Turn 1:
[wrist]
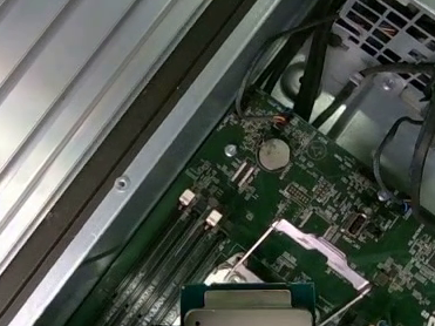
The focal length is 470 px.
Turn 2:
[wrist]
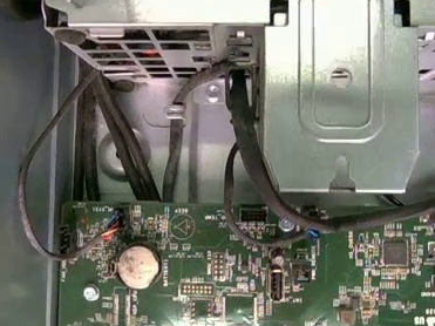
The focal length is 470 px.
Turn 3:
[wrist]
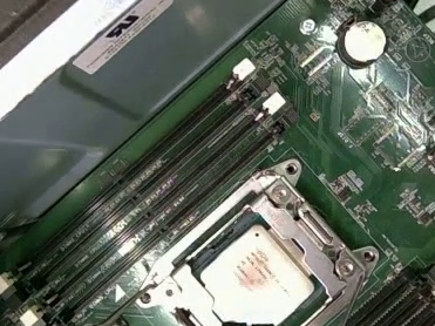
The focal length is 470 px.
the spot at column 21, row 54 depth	8 centimeters
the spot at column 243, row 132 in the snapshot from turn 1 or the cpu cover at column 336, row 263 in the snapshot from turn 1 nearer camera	the cpu cover at column 336, row 263 in the snapshot from turn 1
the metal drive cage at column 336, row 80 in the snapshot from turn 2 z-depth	14 centimeters
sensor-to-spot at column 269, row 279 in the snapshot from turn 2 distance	21 centimeters
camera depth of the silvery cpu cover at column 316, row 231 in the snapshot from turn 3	22 centimeters
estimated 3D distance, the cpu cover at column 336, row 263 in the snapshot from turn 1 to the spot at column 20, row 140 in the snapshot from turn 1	23 centimeters
